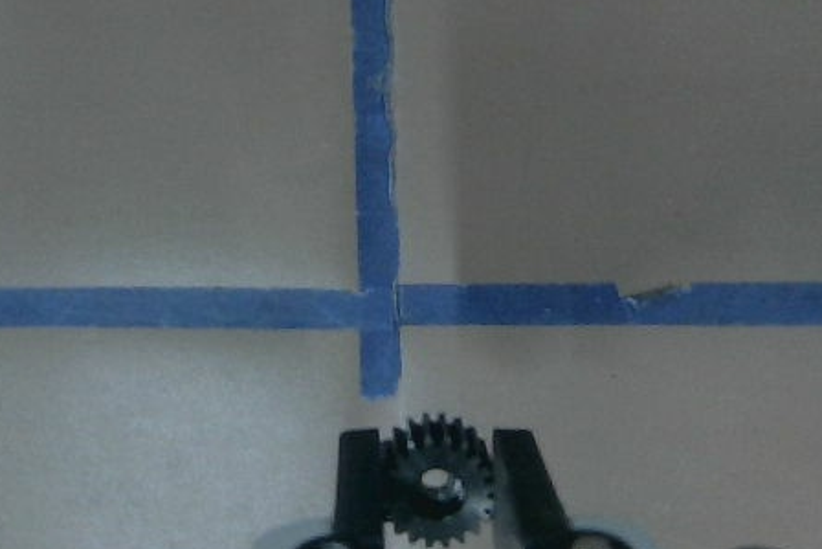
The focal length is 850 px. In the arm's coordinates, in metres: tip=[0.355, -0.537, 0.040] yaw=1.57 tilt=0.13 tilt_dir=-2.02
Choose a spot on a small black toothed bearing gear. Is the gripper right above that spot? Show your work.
Small black toothed bearing gear: pixel (439, 480)
Going straight down, the gripper lands at: (437, 489)
Gap right in the image ≈ 0.001 m
Gap up in the image ≈ 0.002 m
Image right, in the arm's axes = (cos(yaw), sin(yaw)) = (cos(1.57), sin(1.57)) = (0.001, 1.000)
Image up, in the arm's axes = (-sin(yaw), cos(yaw)) = (-1.000, 0.001)
Move = gap right · image right + gap up · image up = 0.001 · (0.001, 1.000) + 0.002 · (-1.000, 0.001) = (-0.002, 0.001) m
New position = tip + move = (0.355, -0.537) + (-0.002, 0.001) = (0.353, -0.536) m
Length of the move = √((-0.002)² + 0.001²) = 0.002 m
Lined up (within 0.02 m)? 0.002 < 0.02, so yes
